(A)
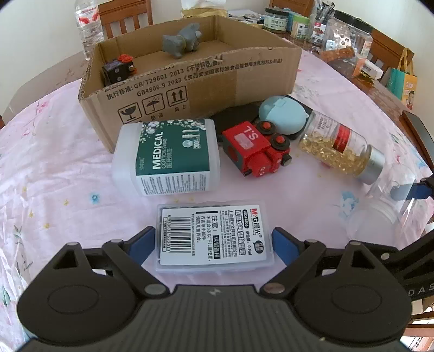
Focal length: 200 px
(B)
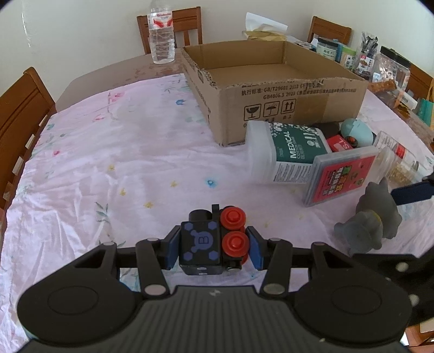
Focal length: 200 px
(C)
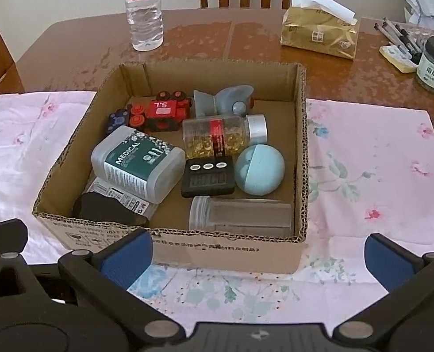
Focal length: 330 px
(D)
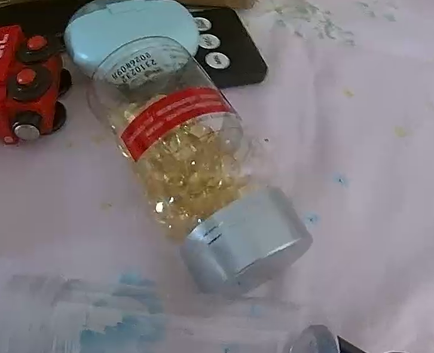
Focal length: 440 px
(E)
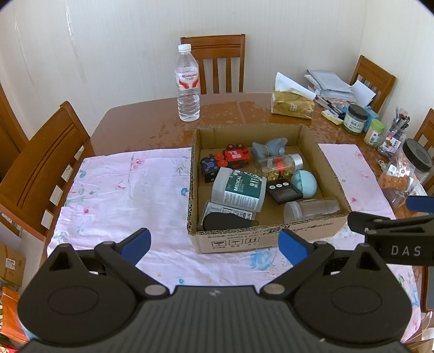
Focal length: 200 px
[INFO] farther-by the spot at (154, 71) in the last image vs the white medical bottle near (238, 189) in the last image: 823 millimeters
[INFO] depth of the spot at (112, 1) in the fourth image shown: 187 millimeters
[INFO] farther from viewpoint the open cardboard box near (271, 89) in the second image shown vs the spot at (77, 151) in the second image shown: the spot at (77, 151) in the second image shown
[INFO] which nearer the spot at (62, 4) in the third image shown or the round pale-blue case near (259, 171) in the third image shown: the round pale-blue case near (259, 171) in the third image shown
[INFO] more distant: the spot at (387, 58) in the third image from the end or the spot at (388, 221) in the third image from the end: the spot at (387, 58) in the third image from the end
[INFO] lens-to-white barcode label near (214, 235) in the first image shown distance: 143 millimeters
